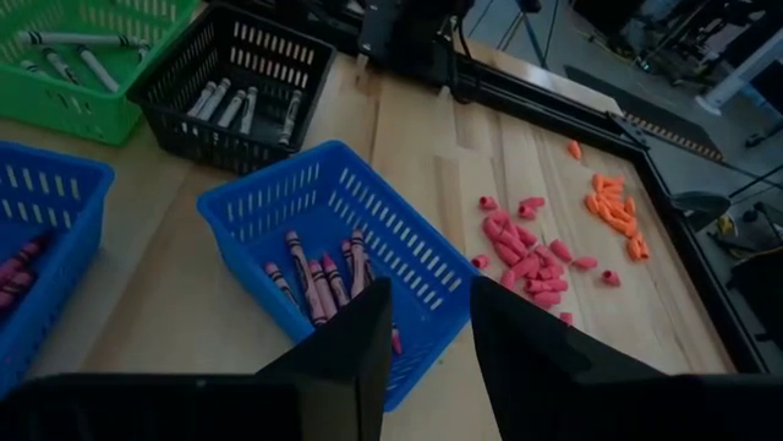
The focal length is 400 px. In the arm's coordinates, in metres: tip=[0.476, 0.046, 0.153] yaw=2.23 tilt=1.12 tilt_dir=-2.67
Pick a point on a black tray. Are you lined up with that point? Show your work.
Black tray: pixel (233, 80)
Going straight down, the gripper lands at: (312, 434)
Error right in the picture: about -0.118 m
Error up in the picture: about 0.284 m
Picture right, in the arm's axes = (cos(yaw), sin(yaw)) = (cos(2.23), sin(2.23)) = (-0.612, 0.790)
Picture up, in the arm's axes = (-sin(yaw), cos(yaw)) = (-0.790, -0.612)
Move = error right * picture right + error up * picture up = -0.118 * (-0.612, 0.790) + 0.284 * (-0.790, -0.612) = (-0.152, -0.267) m
Target = tip + move = (0.476, 0.046) + (-0.152, -0.267) = (0.324, -0.221) m
Distance to move = sqrt((-0.152)^2 + (-0.267)^2) = 0.307 m
Lined up (within 0.02 m)? 0.307 >= 0.02, so no
